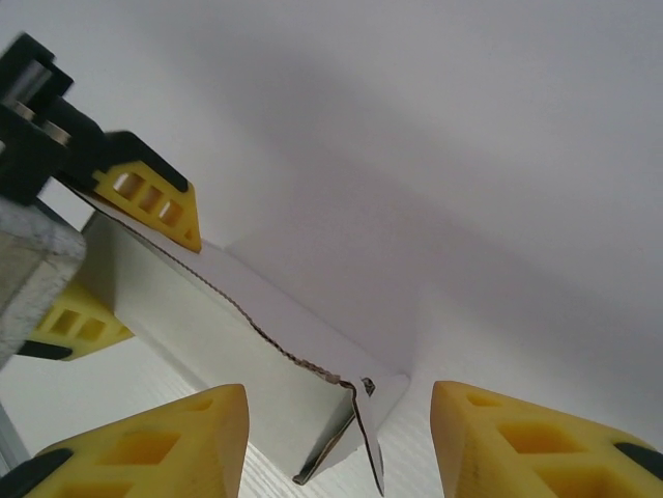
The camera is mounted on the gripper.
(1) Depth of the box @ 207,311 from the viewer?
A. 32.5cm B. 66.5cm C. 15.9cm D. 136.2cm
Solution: C.
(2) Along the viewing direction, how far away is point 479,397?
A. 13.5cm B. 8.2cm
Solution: B.
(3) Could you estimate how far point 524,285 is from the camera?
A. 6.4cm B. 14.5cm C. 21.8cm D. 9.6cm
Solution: C.
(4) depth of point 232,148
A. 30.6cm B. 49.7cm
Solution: A.
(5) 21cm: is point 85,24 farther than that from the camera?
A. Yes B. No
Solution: A.
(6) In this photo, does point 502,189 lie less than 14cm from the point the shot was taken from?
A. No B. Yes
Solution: A.
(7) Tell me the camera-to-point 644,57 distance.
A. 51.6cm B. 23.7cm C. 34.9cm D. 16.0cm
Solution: B.
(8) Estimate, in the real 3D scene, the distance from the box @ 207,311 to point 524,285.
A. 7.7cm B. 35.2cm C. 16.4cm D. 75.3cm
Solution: C.
